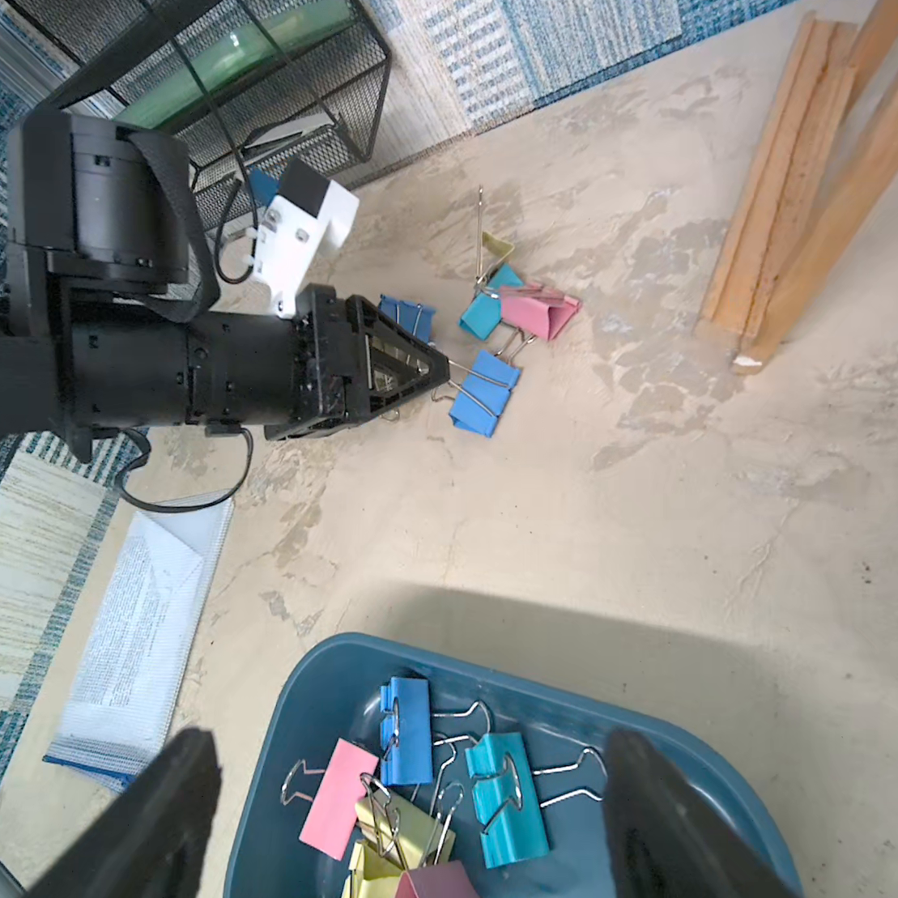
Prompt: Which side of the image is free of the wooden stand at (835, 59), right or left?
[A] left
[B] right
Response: A

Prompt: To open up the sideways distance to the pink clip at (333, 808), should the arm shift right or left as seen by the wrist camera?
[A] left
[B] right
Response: B

